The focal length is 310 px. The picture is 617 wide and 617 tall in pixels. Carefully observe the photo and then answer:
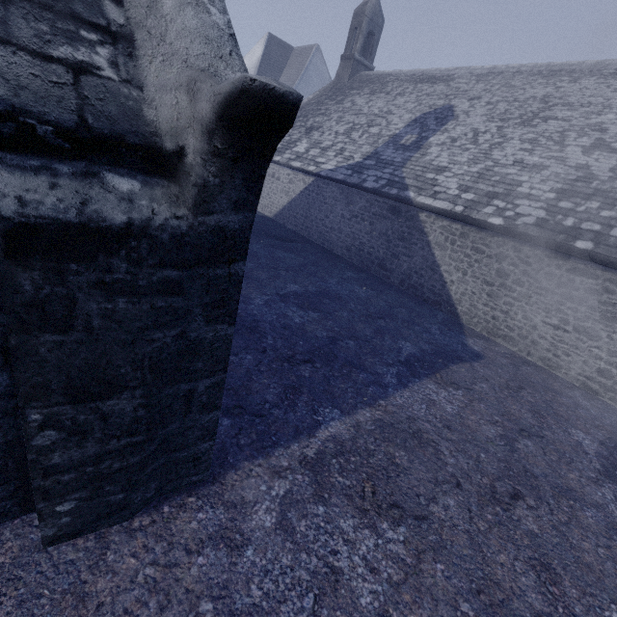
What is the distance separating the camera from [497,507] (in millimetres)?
3646

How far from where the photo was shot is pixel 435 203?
9672mm

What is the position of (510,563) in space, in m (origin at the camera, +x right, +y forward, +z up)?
(2.02, 3.08, -2.55)

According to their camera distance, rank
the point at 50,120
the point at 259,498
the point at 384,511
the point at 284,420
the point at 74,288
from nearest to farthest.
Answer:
the point at 50,120 < the point at 74,288 < the point at 259,498 < the point at 384,511 < the point at 284,420

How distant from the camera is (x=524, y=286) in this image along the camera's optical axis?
8.06 meters

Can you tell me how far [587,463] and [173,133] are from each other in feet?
22.6

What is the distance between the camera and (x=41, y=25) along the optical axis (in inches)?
58.8

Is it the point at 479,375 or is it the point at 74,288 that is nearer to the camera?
the point at 74,288

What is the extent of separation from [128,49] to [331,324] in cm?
570

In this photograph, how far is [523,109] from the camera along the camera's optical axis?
11.2 meters

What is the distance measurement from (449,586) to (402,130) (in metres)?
14.8

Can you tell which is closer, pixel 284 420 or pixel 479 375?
pixel 284 420

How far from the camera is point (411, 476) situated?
372 centimetres

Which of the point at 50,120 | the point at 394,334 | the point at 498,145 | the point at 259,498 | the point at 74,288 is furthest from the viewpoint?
the point at 498,145

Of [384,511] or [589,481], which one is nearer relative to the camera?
[384,511]

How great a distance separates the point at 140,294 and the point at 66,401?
800 millimetres

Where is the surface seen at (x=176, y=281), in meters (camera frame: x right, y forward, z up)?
(-0.79, 1.85, 0.16)

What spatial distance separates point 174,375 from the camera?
220 centimetres

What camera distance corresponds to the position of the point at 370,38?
19.3 m

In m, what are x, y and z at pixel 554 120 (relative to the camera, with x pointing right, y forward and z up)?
(8.15, 10.20, 6.20)

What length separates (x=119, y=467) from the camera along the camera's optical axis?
2260mm

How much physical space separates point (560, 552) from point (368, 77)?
883 inches

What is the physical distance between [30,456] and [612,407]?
9863mm
